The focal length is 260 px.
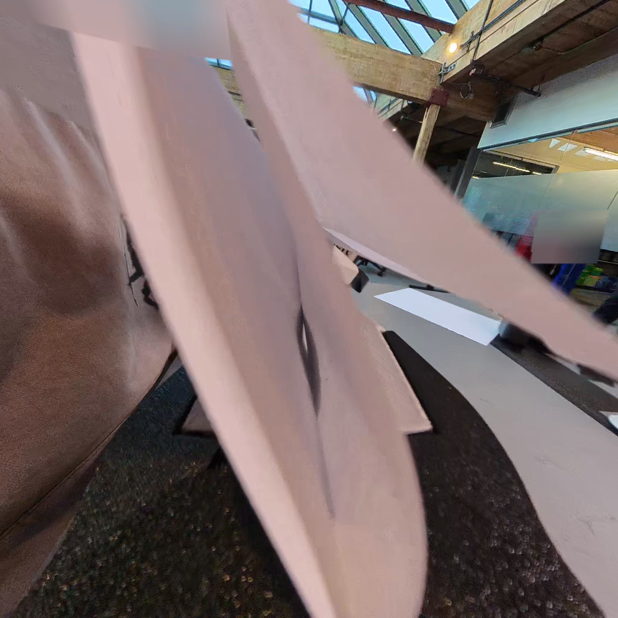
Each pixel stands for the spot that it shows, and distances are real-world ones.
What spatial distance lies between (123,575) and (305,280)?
0.064m

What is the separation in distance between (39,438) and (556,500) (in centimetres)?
41.8

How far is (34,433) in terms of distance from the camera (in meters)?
0.165

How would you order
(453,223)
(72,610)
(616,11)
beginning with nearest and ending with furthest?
(72,610) → (453,223) → (616,11)

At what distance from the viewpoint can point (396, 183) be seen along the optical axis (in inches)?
2.37

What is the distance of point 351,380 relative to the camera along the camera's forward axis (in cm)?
6.9

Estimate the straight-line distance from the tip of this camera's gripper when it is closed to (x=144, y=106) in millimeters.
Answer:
112

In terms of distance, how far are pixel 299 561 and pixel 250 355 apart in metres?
0.034

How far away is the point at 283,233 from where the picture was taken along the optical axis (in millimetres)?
71

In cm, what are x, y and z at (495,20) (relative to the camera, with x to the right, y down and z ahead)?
(253.5, -392.0, 351.8)

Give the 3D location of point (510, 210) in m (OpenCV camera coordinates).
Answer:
(3.550, -1.748, 4.579)

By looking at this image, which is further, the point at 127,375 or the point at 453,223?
the point at 127,375

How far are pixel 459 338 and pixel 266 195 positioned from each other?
585mm

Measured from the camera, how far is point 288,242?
0.238 feet

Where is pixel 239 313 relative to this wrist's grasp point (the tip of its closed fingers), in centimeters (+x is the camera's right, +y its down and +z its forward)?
(-1.4, 1.5, -9.9)

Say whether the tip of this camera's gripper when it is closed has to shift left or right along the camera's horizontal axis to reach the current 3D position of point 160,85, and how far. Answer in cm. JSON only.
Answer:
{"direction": "left", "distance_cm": 2.8}

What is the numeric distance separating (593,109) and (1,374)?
5825 millimetres

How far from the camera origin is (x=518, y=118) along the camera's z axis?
4.537m

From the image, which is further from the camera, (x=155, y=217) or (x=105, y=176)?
(x=105, y=176)

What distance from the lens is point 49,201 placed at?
20.0 cm

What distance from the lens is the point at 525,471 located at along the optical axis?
26.4cm

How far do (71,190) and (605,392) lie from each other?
77.9cm

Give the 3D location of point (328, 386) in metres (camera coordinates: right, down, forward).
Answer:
(0.005, 0.021, 0.069)

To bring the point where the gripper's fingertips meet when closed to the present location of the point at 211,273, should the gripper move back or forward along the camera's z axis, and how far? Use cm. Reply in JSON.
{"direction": "back", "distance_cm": 10.3}

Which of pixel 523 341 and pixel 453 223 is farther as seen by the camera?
pixel 523 341

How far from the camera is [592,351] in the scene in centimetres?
6.7

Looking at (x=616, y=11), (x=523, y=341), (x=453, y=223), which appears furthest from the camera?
(x=616, y=11)
